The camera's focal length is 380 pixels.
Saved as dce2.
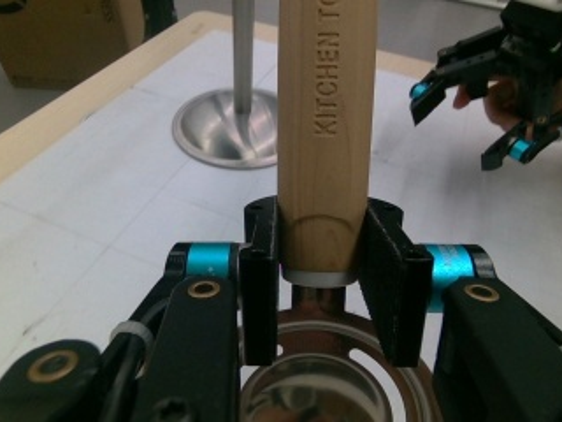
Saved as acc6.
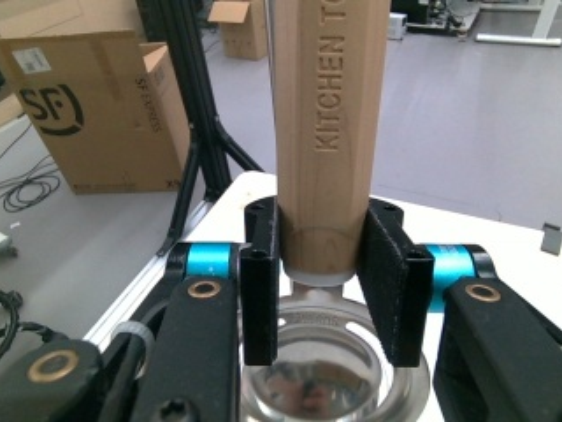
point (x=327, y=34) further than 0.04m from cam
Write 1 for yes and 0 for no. 1
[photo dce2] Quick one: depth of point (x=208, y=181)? 0.354m.
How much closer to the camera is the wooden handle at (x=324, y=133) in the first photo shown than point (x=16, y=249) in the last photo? 1.434m.
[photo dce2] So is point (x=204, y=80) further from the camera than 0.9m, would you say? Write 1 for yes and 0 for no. 0
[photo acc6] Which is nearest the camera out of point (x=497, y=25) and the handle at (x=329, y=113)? The handle at (x=329, y=113).
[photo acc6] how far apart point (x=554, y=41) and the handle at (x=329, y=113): 3.160m.
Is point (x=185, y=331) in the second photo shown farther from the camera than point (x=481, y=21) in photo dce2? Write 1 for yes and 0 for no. 0
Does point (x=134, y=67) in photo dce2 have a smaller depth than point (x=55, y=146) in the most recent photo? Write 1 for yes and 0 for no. 1
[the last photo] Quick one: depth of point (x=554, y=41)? 2.464m.
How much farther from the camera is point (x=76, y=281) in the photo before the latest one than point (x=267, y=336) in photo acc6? 0.189m.
